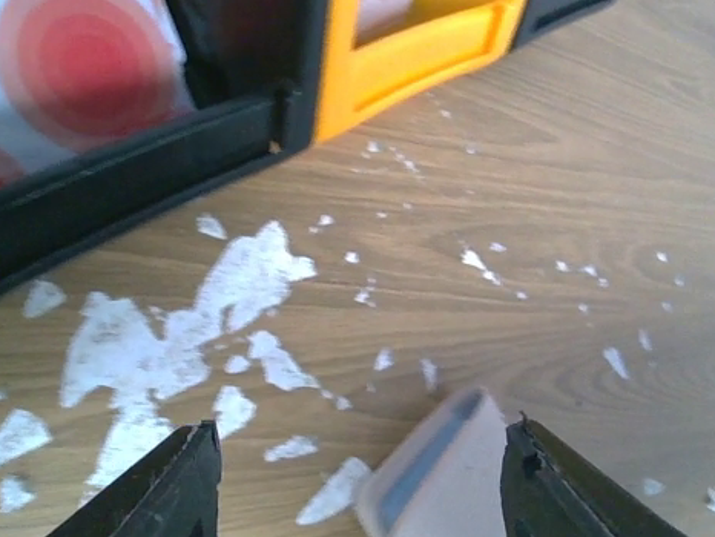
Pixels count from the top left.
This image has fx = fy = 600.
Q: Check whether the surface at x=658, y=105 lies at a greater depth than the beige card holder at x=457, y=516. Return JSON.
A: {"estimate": true}
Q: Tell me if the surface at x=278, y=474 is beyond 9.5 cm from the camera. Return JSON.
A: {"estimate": true}
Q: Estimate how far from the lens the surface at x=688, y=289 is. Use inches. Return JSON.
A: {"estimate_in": 15.4}
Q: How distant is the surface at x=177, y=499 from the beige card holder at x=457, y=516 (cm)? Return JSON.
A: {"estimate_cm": 17.8}
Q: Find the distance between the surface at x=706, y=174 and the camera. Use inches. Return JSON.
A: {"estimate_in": 17.3}
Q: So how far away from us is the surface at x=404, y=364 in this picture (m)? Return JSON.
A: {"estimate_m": 0.245}
